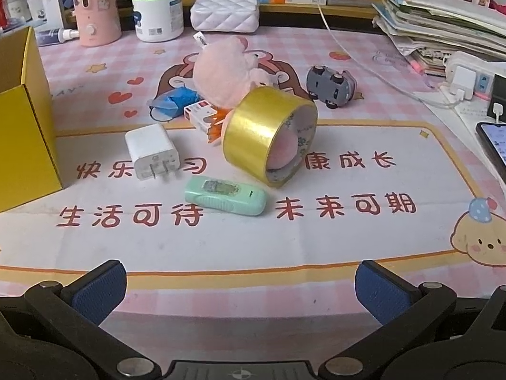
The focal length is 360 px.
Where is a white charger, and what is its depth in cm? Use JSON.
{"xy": [152, 152], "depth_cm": 32.5}
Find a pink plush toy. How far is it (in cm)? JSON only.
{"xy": [223, 72], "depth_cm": 38.1}
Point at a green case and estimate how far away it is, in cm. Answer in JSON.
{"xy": [226, 195], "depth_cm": 29.4}
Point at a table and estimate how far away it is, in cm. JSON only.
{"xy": [299, 244], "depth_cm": 28.1}
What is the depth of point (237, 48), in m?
0.391
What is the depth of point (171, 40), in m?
0.606
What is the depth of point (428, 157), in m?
0.362
